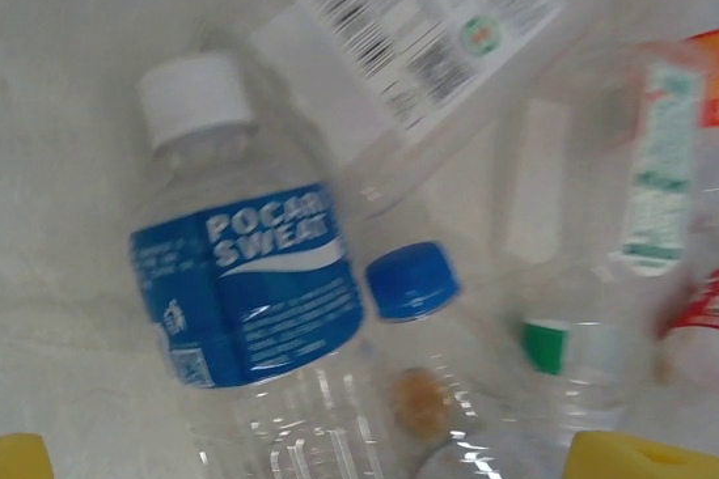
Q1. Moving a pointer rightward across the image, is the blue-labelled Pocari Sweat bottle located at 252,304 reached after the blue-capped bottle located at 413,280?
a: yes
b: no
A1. b

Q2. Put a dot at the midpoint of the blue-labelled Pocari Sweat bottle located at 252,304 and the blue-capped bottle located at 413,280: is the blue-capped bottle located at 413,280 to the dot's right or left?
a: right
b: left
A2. a

